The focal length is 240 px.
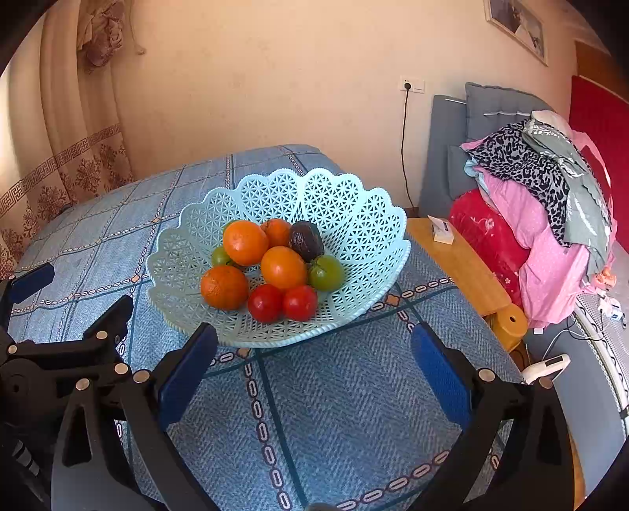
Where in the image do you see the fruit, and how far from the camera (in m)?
(283, 267), 0.182 m

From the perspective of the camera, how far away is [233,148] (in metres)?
1.070

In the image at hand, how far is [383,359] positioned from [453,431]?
3.00 inches

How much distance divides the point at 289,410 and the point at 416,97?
1.512m

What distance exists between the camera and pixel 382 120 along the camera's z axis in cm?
113.8

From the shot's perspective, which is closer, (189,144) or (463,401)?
(463,401)

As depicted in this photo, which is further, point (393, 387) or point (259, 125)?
point (259, 125)

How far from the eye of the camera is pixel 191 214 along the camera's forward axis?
229mm

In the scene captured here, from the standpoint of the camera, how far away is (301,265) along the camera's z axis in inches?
7.31

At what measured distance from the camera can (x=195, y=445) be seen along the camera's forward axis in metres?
0.109

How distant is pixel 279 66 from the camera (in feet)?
2.825

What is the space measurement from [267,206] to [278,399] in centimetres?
20.5

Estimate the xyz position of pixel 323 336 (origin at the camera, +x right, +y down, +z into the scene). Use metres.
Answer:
(0.009, 0.057, 0.171)

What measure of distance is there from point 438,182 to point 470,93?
609mm

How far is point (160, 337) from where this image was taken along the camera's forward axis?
0.178 m

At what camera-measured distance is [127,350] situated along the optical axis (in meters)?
0.164

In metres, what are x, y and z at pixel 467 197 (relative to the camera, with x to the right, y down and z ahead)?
(0.867, -0.337, 1.119)
